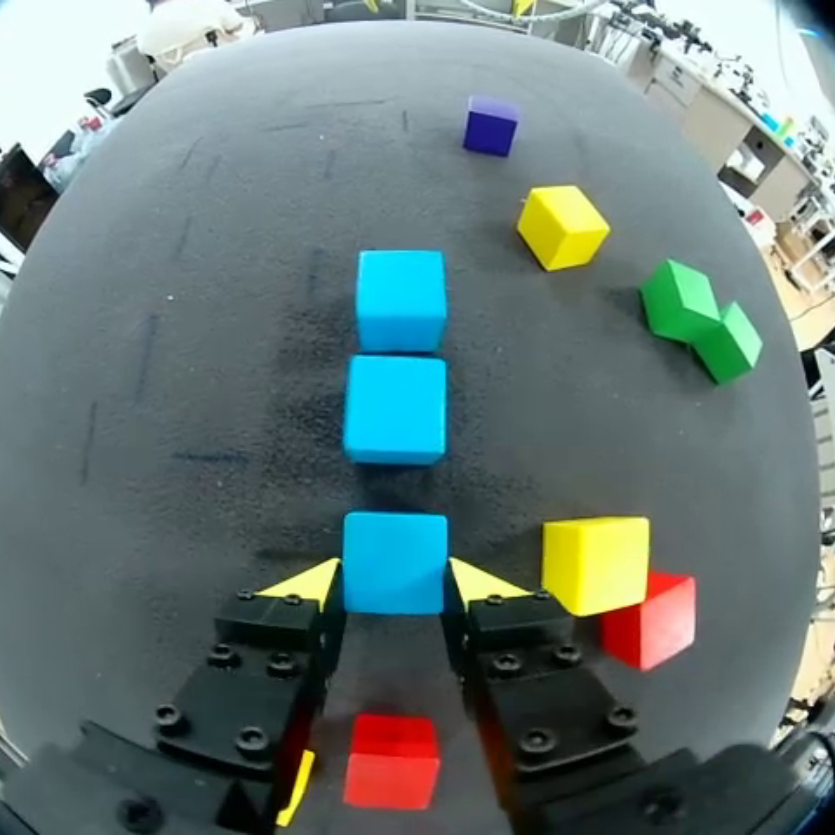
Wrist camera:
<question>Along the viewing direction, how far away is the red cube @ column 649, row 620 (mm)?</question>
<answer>The distance between the camera and the red cube @ column 649, row 620 comes out to 94 millimeters.</answer>
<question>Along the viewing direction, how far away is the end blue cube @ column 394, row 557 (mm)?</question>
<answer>The distance between the camera and the end blue cube @ column 394, row 557 comes out to 101 millimeters.</answer>
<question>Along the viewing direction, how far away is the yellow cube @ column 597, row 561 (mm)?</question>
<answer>The distance between the camera and the yellow cube @ column 597, row 561 comes out to 100 millimeters.</answer>
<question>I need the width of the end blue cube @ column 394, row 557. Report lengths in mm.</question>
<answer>Side to side, the width of the end blue cube @ column 394, row 557 is about 30 millimeters.</answer>
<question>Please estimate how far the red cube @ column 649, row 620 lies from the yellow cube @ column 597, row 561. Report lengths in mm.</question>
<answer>Measured point to point, the red cube @ column 649, row 620 and the yellow cube @ column 597, row 561 are 37 millimeters apart.</answer>
